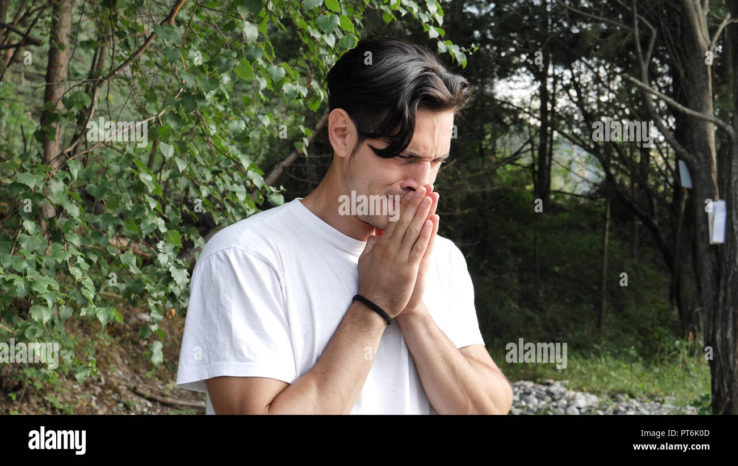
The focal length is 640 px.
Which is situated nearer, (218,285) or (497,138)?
(218,285)

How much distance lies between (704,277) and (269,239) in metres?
5.03

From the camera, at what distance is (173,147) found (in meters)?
3.07

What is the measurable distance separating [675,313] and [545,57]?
15.6 ft

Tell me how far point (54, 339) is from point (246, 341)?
1975 millimetres

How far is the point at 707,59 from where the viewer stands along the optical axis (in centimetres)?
533

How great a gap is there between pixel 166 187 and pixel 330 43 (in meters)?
2.21

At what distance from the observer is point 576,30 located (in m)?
9.49

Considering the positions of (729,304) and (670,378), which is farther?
(670,378)

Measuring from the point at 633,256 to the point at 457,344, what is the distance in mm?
11664

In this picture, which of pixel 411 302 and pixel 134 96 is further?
pixel 134 96

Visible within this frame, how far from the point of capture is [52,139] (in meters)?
3.11

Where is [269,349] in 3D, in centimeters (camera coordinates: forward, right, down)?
(143, -22, 26)

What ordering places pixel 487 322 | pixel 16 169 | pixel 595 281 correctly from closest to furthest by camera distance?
pixel 16 169 < pixel 487 322 < pixel 595 281

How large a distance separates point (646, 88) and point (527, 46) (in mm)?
5125

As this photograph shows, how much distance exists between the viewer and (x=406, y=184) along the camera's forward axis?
5.59ft

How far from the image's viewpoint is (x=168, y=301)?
9.98 ft

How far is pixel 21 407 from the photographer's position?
15.7 feet

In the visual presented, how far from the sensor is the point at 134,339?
685 cm

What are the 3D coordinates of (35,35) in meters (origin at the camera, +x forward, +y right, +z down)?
(9.05, -4.68, -2.77)

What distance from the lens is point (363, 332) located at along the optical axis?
1.52m

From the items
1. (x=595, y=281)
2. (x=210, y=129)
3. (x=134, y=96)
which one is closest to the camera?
(x=210, y=129)

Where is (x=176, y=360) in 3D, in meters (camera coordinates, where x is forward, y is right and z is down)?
(6.88, -2.06, 1.36)
